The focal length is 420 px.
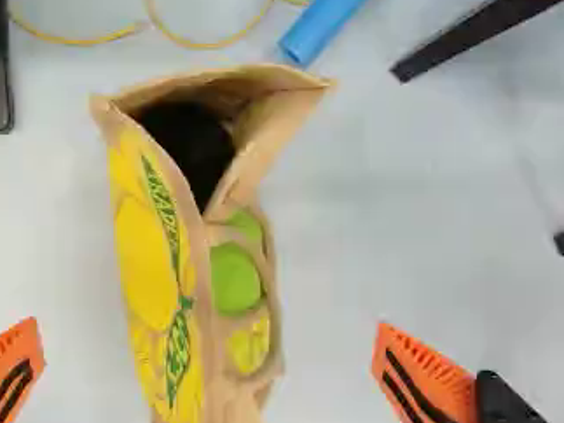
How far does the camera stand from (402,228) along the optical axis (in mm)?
763

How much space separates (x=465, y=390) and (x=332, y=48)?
26.78 inches

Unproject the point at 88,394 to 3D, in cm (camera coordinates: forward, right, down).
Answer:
(58.8, -29.8, 28.4)

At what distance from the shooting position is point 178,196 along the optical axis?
1.174 ft

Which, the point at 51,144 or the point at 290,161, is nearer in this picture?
the point at 51,144

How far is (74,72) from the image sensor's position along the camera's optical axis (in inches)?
23.98

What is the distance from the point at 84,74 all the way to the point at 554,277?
890 mm

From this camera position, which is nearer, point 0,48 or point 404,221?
point 0,48

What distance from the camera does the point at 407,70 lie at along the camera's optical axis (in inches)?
28.98

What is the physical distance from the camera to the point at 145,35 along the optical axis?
2.118 ft

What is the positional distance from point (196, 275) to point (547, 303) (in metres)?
0.738

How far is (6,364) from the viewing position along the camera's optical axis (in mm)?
129

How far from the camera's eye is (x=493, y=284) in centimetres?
81.1

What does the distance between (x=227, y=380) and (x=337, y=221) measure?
0.411 meters

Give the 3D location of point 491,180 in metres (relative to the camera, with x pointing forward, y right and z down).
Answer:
(0.819, 0.361, -0.050)

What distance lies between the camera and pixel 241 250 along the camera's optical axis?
0.554 meters

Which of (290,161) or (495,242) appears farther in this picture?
(495,242)

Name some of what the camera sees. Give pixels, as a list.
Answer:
- yellow-printed paper bag (170, 296)
